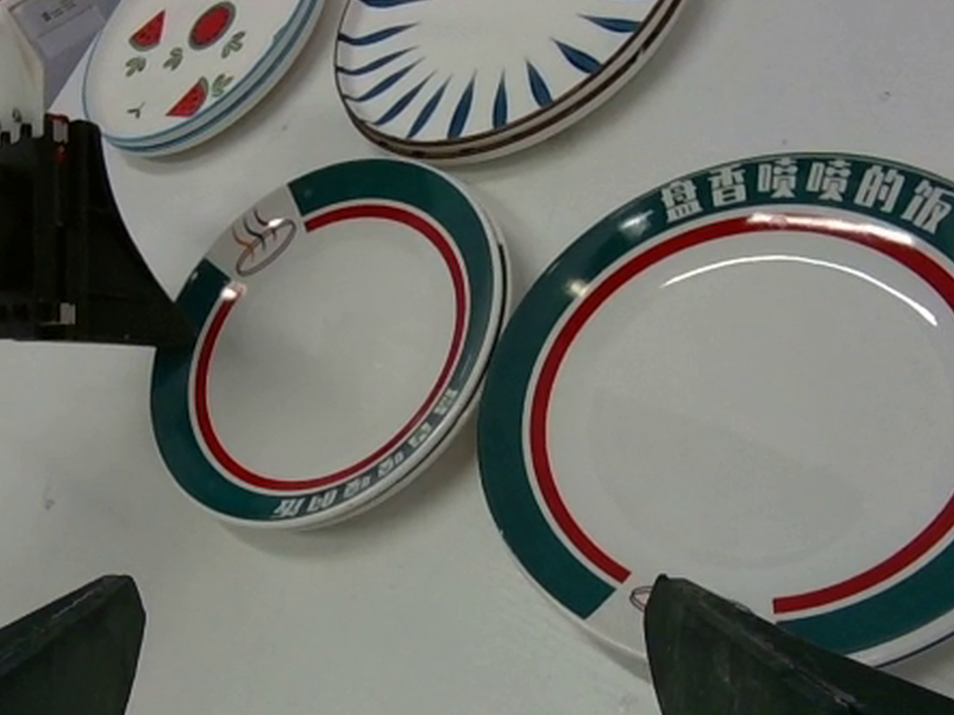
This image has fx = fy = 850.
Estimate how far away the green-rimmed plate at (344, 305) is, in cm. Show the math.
Actual span ≈ 19.5 cm
Edges: (215, 515), (441, 175)
Span in pixels = √((441 - 215)² + (515 - 175)²) = 408 px
Distance = focal length · actual span / span in pixels = 850 · 19.5 / 408 = 40.6 cm
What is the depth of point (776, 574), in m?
0.29
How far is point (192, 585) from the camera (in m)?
0.42
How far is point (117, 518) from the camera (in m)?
0.47
